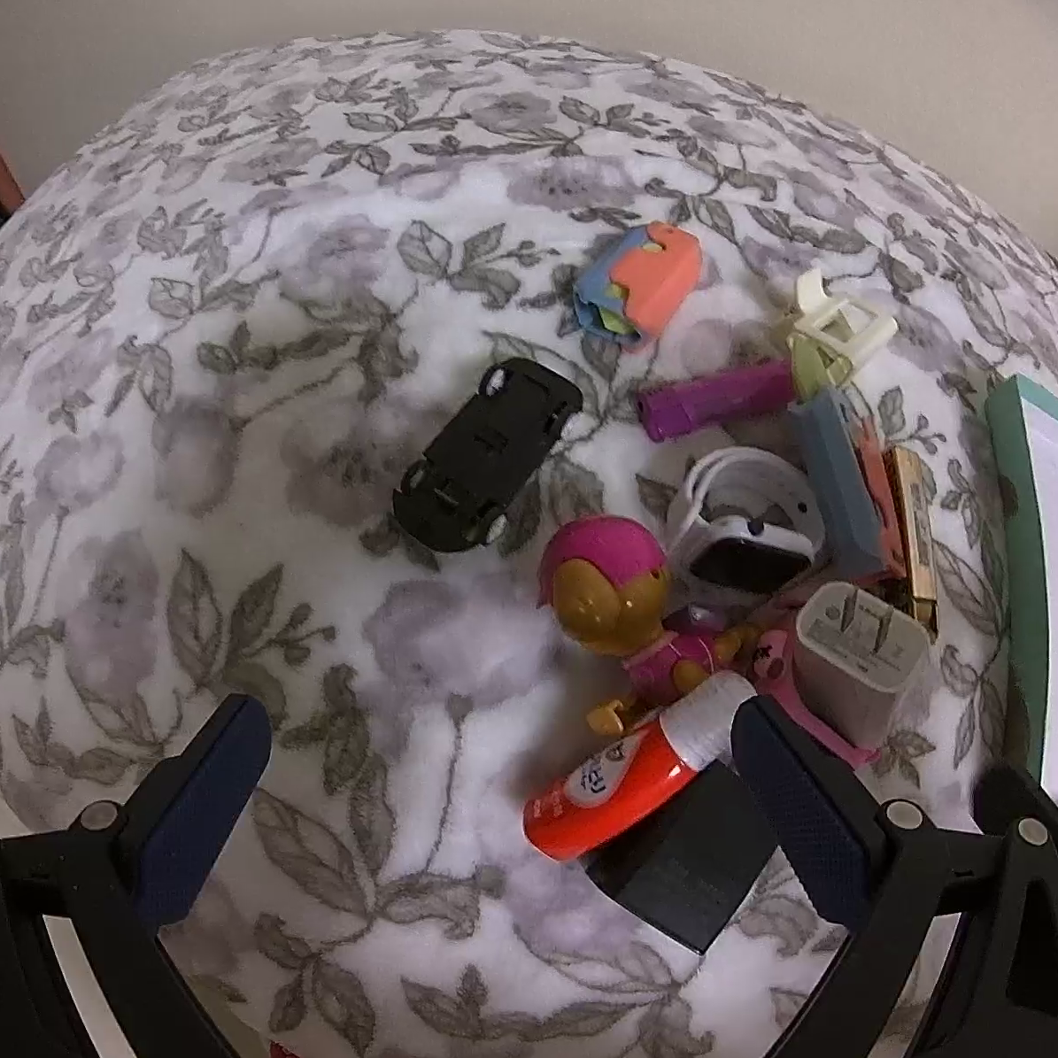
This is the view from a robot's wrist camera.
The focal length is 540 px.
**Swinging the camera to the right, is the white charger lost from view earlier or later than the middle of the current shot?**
later

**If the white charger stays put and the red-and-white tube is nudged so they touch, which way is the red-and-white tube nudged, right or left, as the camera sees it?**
right

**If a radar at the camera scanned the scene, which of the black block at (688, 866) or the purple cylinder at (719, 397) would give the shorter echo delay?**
the black block

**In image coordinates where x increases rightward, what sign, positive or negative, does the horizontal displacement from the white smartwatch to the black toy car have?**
negative

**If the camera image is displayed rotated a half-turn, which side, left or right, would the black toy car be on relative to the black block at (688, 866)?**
right

